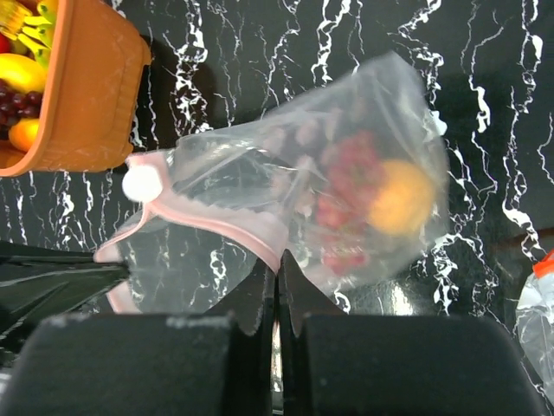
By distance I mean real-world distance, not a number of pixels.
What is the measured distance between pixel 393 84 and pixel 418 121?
2.23 inches

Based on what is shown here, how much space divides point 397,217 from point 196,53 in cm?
37.9

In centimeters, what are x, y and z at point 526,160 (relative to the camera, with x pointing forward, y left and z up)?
(37.5, -27.5, 5.7)

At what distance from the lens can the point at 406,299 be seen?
0.421m

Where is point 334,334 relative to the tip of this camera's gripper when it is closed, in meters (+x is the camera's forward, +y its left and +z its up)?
(-0.117, -0.007, 0.008)

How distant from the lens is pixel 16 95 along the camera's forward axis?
511mm

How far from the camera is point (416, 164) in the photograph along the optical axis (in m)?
0.414

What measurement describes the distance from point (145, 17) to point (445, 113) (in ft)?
1.569

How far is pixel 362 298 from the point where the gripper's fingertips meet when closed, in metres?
0.322

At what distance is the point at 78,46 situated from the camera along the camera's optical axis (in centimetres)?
40.2

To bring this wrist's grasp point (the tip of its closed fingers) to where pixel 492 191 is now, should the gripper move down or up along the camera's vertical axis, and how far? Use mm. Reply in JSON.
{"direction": "up", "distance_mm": 43}

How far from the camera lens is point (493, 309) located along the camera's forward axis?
38.9cm

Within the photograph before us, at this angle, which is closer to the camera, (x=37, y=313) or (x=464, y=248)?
(x=37, y=313)

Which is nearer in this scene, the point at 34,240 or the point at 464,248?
the point at 464,248

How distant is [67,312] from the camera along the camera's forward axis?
22.7 centimetres

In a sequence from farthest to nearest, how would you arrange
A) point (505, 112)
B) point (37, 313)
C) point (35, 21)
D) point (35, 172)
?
1. point (35, 172)
2. point (35, 21)
3. point (505, 112)
4. point (37, 313)

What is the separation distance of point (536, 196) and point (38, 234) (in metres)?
0.785

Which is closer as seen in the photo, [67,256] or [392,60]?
[67,256]

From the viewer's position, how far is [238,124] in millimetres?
489

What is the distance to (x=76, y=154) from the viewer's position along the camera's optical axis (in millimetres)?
453

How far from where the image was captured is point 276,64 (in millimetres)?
469

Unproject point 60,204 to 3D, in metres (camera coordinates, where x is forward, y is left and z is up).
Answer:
(0.610, 0.400, 0.014)

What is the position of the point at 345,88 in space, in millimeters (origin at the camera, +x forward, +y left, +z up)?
(439, -85, 160)

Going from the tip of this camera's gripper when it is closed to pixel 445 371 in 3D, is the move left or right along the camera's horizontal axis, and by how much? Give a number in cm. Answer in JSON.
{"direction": "right", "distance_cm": 1.7}

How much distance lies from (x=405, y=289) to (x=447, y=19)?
328 mm

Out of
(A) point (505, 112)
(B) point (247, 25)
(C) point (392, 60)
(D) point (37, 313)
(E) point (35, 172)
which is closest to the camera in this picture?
(D) point (37, 313)
